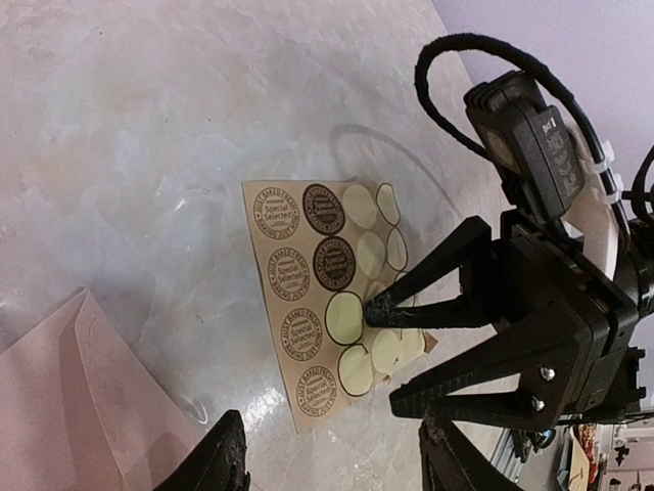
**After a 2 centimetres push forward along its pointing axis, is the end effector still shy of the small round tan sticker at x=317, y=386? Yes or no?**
yes

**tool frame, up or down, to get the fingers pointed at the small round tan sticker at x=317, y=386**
down

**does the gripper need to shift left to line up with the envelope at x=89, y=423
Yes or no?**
yes

